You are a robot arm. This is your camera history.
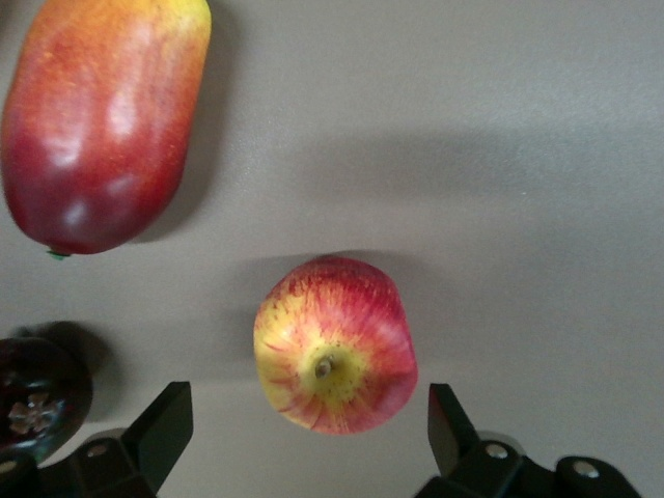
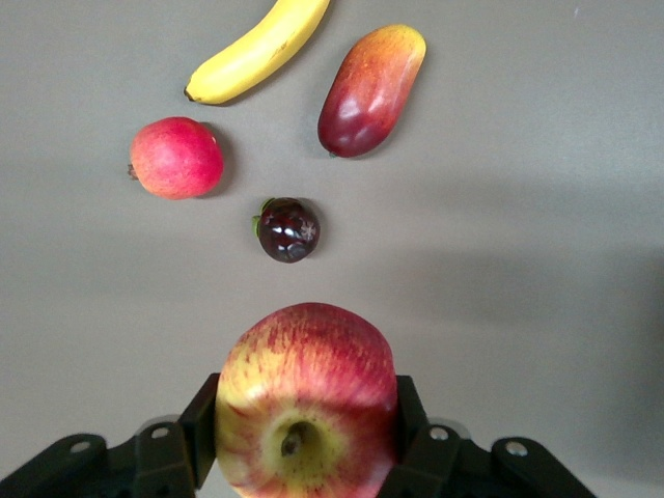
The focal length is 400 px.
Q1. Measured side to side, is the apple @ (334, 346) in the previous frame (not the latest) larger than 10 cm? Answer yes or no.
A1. No

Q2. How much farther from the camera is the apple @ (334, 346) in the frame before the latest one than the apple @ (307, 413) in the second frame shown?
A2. 2.3 cm

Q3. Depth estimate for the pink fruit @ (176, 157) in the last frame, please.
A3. 34.4 cm

